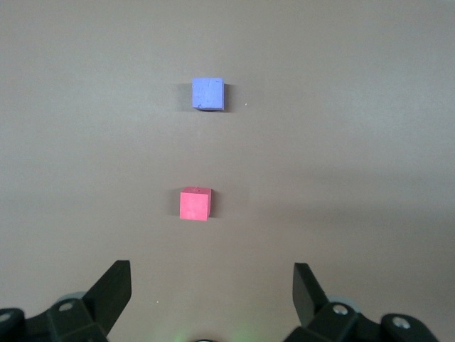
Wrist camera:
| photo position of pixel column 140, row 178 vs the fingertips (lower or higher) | higher |
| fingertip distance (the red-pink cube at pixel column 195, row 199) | 0.434 meters |
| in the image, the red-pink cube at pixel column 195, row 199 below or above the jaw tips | above |
